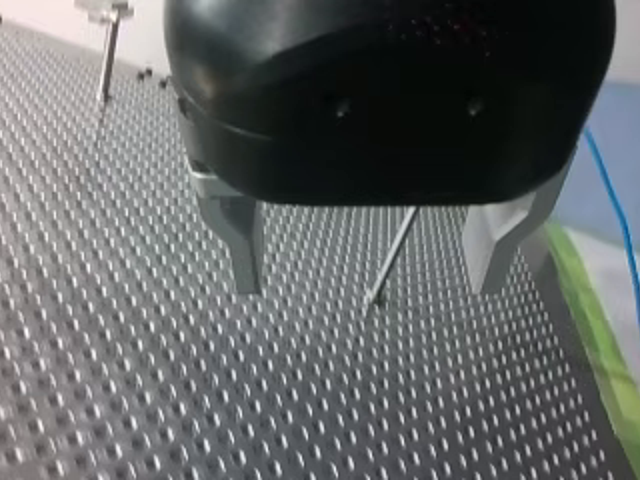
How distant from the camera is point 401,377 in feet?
1.40

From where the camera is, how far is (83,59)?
79.4cm

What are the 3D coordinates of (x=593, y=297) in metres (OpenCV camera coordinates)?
(0.295, 0.062, 0.657)

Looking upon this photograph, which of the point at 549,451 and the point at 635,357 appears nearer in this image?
the point at 549,451

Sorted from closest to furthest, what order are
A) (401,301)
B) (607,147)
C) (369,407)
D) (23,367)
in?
(23,367)
(369,407)
(401,301)
(607,147)

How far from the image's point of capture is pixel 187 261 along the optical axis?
466mm

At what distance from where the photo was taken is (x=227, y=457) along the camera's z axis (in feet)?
1.04

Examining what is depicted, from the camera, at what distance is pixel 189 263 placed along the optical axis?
46.5 centimetres

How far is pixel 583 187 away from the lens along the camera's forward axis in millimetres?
1019

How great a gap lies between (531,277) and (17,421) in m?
0.52

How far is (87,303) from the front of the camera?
1.275 feet

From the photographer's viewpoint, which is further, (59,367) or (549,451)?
(549,451)

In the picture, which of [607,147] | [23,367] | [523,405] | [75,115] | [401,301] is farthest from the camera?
[607,147]

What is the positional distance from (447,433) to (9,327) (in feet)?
0.90

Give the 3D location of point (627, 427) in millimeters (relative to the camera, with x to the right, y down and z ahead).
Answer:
(232, 142, 458)

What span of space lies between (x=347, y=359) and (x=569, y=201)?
731mm

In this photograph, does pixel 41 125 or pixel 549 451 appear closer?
pixel 549 451

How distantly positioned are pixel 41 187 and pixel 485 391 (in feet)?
1.25

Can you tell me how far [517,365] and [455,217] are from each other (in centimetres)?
27.7

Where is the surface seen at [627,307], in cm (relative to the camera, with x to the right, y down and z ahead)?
(33.7, 7.4, 66.8)

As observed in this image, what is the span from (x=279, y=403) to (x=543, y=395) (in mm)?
217

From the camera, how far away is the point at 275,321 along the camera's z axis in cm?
43.4

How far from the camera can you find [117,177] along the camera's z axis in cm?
54.9
